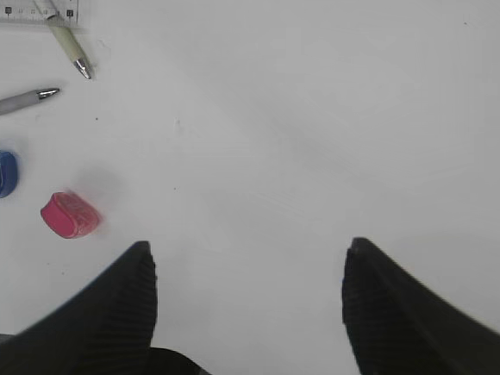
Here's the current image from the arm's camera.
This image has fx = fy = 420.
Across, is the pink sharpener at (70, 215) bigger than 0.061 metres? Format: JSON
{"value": false}

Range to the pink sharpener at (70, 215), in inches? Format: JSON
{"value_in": 12.7}

